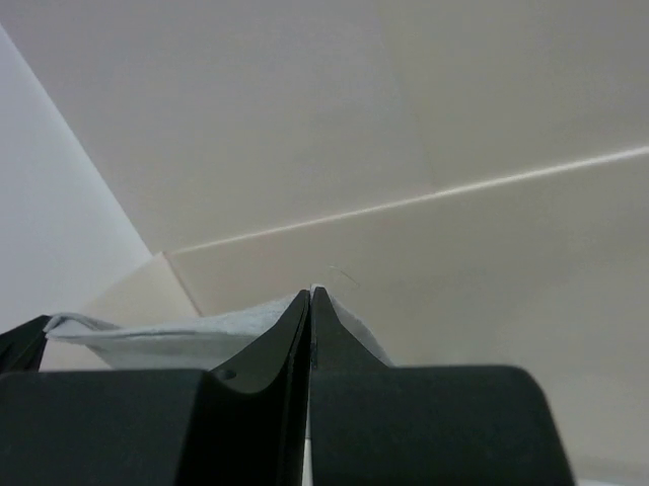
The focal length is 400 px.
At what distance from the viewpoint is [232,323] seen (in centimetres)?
16.3

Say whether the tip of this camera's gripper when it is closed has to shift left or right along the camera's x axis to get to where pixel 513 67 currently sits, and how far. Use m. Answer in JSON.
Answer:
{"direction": "right", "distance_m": 0.202}

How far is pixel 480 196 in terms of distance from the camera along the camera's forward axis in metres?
0.497

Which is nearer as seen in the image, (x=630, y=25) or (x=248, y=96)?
(x=630, y=25)

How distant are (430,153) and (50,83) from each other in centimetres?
78.0

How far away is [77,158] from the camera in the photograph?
0.893 metres

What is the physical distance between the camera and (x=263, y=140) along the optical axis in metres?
0.646

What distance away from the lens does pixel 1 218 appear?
76.2cm

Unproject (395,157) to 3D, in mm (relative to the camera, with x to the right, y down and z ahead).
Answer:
(95, -121, 543)

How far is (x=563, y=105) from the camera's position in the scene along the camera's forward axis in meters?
0.415

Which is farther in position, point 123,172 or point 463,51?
point 123,172

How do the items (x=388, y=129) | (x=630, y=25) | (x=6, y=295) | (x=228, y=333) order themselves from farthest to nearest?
(x=6, y=295)
(x=388, y=129)
(x=630, y=25)
(x=228, y=333)

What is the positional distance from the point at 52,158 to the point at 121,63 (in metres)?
0.308

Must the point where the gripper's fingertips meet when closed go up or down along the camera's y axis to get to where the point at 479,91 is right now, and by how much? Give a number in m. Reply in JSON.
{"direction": "up", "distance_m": 0.193}

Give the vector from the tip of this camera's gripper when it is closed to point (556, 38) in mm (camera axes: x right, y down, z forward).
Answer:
(233, -226, 242)

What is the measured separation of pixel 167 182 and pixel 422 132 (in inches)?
20.67

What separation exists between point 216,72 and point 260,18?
12.1 centimetres

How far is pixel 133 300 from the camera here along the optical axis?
2.864 ft

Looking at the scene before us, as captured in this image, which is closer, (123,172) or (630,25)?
(630,25)

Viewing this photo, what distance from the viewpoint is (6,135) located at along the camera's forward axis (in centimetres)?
79.2

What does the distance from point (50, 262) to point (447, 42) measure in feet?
2.757

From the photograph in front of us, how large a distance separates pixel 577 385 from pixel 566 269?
0.196m

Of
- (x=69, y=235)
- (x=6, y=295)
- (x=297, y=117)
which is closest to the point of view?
(x=297, y=117)

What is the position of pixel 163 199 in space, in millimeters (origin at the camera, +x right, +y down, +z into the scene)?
(-338, -97, 827)

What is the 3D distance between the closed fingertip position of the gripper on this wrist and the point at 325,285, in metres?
0.544

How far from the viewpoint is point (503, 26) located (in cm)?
40.2

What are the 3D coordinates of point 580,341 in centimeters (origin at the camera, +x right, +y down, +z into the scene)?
(33.9, 12.7, 52.6)
